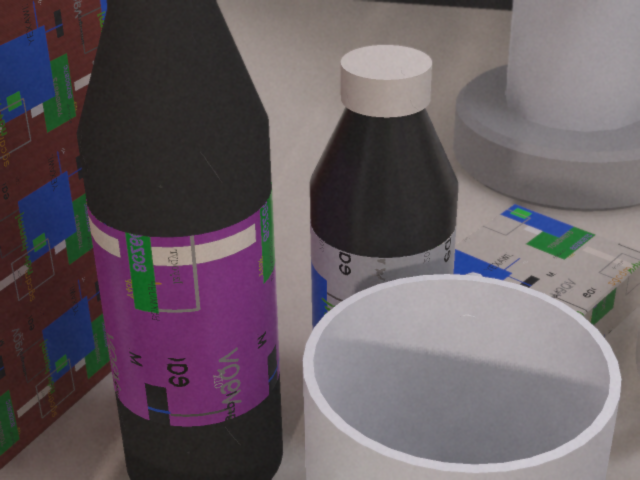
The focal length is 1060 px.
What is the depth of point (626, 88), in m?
0.548
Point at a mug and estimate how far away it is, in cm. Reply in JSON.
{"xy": [457, 385], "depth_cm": 36.1}
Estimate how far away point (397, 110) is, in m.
0.340
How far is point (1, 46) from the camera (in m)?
0.343
